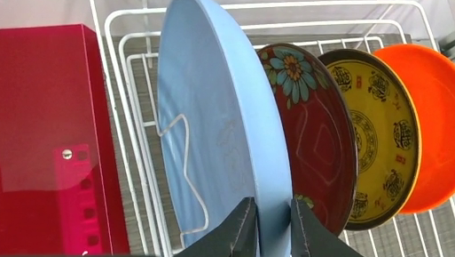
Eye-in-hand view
Suppose the planner flips the frame vertically. Which side, left or right, holds the yellow patterned plate at 379,102?
right
Suppose a fan blew on the yellow patterned plate at 379,102 from the side that faces away from the centre of the picture. Which way would it get pushed, left or right?
left
If this photo were cut into a left photo and a right photo, which one, left or right, would the orange plate at 442,93 mostly be missing from?
left
Which side of the orange plate at 442,93 would you tap to send it away from the middle of the picture, right or left?
left
